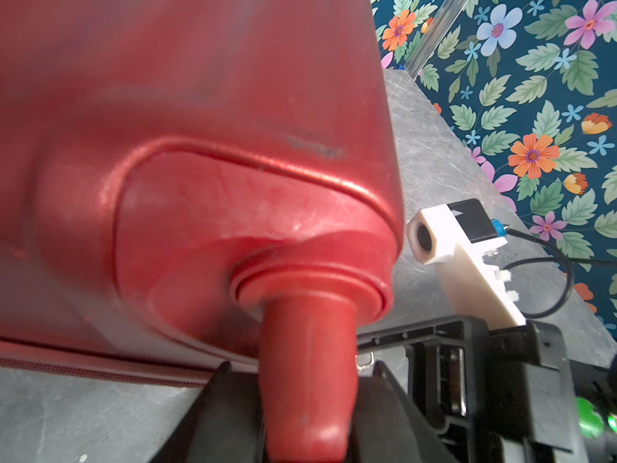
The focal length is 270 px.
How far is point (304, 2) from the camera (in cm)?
8.9
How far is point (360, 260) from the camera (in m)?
0.061
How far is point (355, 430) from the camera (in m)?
0.061
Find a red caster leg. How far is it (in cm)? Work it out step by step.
Pixel: (306, 354)
Opposite edges: (258, 378), (357, 378)
Size in pixels = 357 - 258 = 99 px
Actual size ≈ 2.2 cm
Depth = focal length * actual size / size in pixels = 270 * 2.2 / 99 = 6.0 cm
